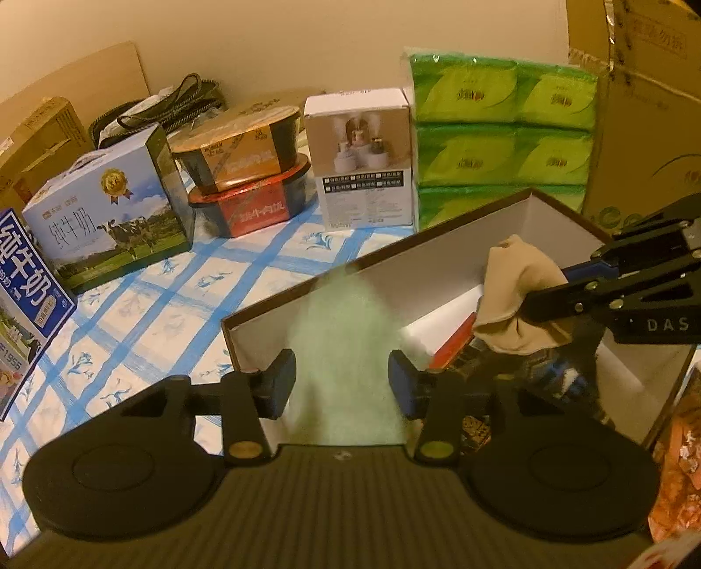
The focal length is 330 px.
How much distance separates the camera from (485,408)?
87 mm

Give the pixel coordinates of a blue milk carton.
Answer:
(31, 285)

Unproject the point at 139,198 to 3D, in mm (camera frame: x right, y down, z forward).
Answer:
(-313, -122, 424)

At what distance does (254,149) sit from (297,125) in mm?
75

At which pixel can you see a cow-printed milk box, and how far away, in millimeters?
[110, 210], 415 millimeters

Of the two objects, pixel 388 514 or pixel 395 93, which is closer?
pixel 388 514

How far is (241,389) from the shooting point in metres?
0.089

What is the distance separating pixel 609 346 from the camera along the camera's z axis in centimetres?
26.9

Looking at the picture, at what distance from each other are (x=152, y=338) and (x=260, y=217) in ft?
0.824

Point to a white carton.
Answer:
(364, 162)

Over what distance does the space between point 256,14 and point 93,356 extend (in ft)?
3.606

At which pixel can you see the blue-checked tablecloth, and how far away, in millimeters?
(175,298), 430 millimeters

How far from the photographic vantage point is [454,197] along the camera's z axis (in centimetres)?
40.2

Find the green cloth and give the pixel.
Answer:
(346, 350)

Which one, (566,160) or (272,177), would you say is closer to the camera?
(566,160)

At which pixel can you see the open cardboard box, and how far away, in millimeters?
(394,245), 266 millimeters

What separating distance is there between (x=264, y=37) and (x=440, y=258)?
1038mm

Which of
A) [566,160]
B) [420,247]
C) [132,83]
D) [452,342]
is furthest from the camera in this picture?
[132,83]

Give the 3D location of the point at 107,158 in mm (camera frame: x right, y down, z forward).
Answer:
(-359, -182, 381)

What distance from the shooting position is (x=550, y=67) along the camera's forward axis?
28.2cm

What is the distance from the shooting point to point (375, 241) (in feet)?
1.502

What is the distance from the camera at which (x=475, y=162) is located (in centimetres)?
37.0

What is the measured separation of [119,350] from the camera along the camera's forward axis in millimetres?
368
